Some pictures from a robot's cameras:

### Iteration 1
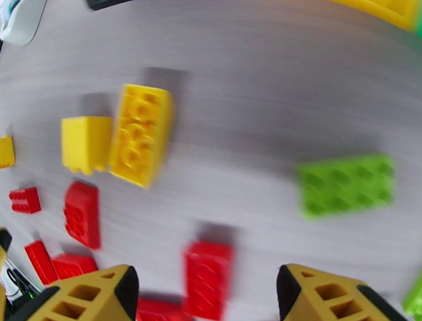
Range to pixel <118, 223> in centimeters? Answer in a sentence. In camera coordinates, pixel <118, 223> has a depth of 18.7 centimetres.
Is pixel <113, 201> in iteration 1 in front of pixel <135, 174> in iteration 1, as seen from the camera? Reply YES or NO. NO

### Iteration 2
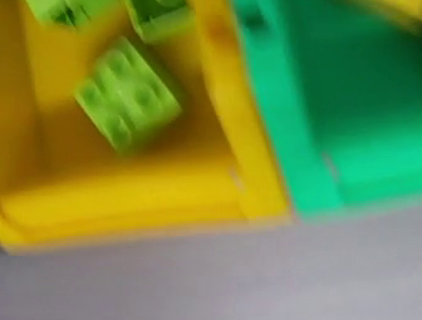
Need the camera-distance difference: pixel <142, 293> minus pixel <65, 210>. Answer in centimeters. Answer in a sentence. The range offset of pixel <142, 293> beyond pixel <65, 210> is 4.6 centimetres.
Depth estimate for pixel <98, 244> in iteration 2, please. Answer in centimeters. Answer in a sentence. Pixel <98, 244> in iteration 2 lies at roughly 23.4 centimetres from the camera.
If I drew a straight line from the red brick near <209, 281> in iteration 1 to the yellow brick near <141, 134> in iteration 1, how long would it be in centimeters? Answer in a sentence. Measured in 3D, the distance from the red brick near <209, 281> in iteration 1 to the yellow brick near <141, 134> in iteration 1 is 10.8 centimetres.
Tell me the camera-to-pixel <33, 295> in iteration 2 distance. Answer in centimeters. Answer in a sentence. Pixel <33, 295> in iteration 2 appears at a camera distance of 24.8 centimetres.
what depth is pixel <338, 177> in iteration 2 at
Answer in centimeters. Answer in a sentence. Measured from the camera, pixel <338, 177> in iteration 2 is 15.6 centimetres away.
